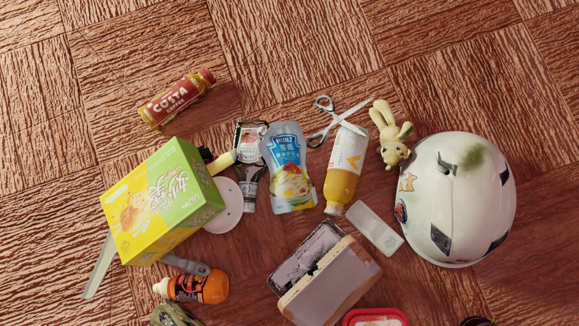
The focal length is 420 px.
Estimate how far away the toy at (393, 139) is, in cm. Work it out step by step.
Edges: (376, 99), (390, 170)
Actual size ≈ 14.6 cm
Apparent size = √((390 − 376)² + (170 − 99)²) = 72 px
Distance from the camera = focal length × actual size ÷ apparent size = 420 × 14.6 ÷ 72 = 85.2 cm
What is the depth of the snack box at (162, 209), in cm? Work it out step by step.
Edges: (113, 239), (207, 167)
Actual size ≈ 22.3 cm
Apparent size = √((207 − 113)² + (239 − 167)²) = 118 px
Distance from the camera = focal length × actual size ÷ apparent size = 420 × 22.3 ÷ 118 = 79.4 cm
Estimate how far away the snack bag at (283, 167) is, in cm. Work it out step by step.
Edges: (277, 121), (296, 210)
Actual size ≈ 18.8 cm
Apparent size = √((296 − 277)² + (210 − 121)²) = 91 px
Distance from the camera = focal length × actual size ÷ apparent size = 420 × 18.8 ÷ 91 = 86.8 cm
